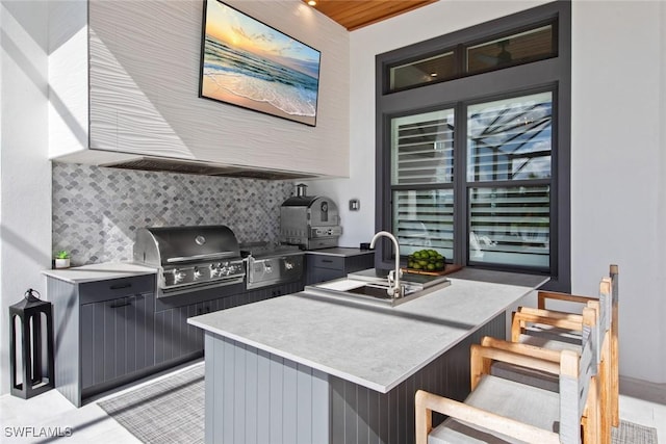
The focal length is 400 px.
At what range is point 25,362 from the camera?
2641 millimetres

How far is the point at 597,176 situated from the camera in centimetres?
303

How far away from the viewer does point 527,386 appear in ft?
5.34

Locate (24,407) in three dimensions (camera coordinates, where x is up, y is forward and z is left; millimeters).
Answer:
(-1174, 2539, 1955)

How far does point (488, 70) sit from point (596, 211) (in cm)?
154

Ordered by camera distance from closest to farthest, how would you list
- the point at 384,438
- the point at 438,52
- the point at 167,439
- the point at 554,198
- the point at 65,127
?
the point at 384,438
the point at 167,439
the point at 65,127
the point at 554,198
the point at 438,52

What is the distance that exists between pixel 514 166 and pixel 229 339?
9.60 feet

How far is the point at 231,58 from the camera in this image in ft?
10.6

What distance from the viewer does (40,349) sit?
2.79 meters

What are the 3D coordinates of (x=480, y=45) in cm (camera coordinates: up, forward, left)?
(165, 373, -137)

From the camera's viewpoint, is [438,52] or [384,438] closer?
[384,438]

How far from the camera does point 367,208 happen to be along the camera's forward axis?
4.46 metres

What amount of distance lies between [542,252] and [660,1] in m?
1.94

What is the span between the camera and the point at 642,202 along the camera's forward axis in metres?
2.84

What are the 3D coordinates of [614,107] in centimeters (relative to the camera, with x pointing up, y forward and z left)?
(84, 295, -207)

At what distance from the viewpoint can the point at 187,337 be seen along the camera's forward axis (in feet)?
10.4

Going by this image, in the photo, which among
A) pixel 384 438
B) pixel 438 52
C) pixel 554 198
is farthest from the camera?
pixel 438 52

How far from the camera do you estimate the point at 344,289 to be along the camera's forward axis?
2.15 meters

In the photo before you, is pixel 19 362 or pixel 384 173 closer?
pixel 19 362

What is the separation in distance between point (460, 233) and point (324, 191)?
1777mm

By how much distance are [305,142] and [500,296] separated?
2541 mm

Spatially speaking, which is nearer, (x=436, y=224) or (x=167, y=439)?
(x=167, y=439)

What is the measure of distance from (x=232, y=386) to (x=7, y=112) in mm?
2498
